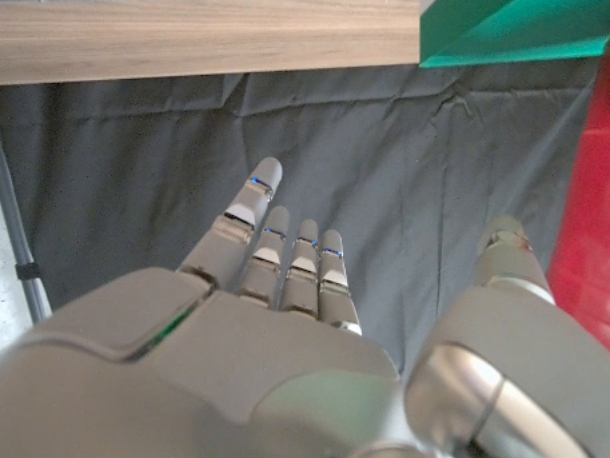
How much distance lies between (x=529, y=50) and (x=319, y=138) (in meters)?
0.421

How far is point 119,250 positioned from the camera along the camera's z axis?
55.6 cm

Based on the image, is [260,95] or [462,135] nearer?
[260,95]

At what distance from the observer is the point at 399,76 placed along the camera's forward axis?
527 millimetres

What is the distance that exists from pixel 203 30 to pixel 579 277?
14.22 inches

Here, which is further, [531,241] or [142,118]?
[531,241]

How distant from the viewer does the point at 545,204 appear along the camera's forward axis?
621 millimetres

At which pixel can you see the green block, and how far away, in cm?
[506,22], 9.9 cm

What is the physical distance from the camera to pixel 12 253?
21.79 inches

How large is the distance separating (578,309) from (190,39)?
39.7 cm

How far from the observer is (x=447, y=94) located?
21.46 inches

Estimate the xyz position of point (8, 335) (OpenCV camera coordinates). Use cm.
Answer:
(-51.2, 17.4, 57.3)

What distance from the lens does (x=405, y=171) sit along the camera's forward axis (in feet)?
1.876

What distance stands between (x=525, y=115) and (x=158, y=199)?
0.720 metres

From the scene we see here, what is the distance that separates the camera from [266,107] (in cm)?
51.4

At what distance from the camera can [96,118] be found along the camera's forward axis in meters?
0.505

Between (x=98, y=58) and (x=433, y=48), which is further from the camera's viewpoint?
(x=98, y=58)

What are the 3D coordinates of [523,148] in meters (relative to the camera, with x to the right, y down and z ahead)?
(0.465, -0.157, 0.586)
